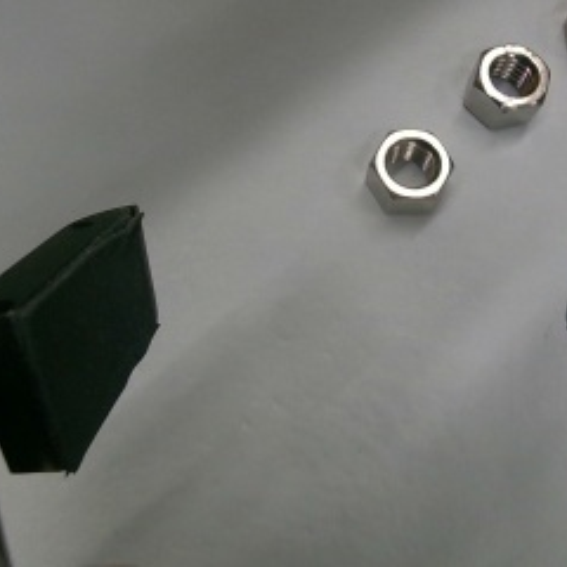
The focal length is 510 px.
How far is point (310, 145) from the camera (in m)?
0.15
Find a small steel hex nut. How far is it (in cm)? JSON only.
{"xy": [412, 147], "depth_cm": 14.4}
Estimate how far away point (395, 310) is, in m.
0.14
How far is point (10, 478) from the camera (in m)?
0.13
